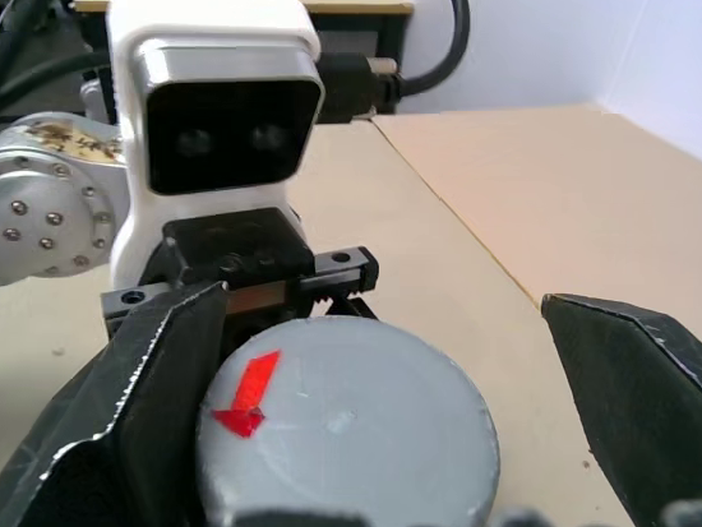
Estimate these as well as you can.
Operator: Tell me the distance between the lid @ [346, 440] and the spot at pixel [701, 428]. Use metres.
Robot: 0.048 m
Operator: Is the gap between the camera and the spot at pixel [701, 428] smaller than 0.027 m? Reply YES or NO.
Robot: NO
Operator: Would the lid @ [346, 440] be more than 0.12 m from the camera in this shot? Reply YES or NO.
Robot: NO
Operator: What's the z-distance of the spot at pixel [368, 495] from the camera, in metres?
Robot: 0.073 m
